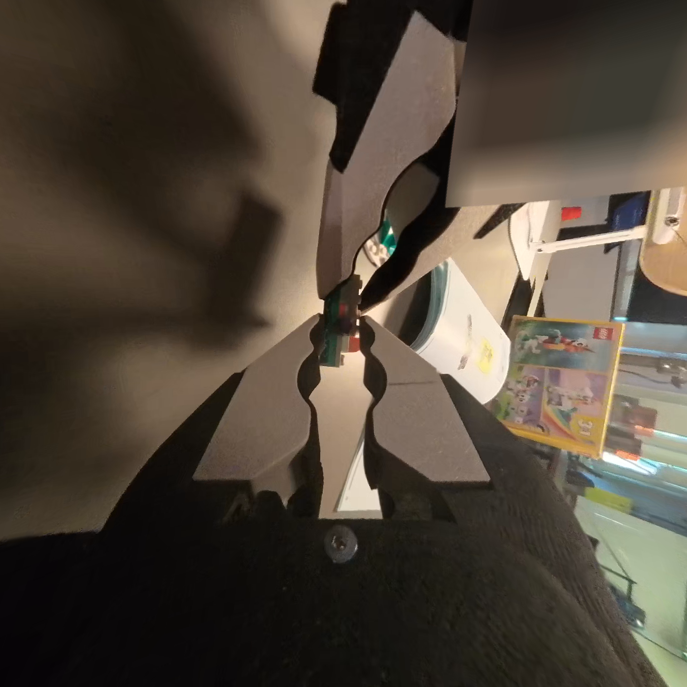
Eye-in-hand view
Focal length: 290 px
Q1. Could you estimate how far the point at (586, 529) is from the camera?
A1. about 4431 mm

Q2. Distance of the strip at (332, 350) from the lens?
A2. about 143 mm

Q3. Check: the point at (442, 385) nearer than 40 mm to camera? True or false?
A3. false

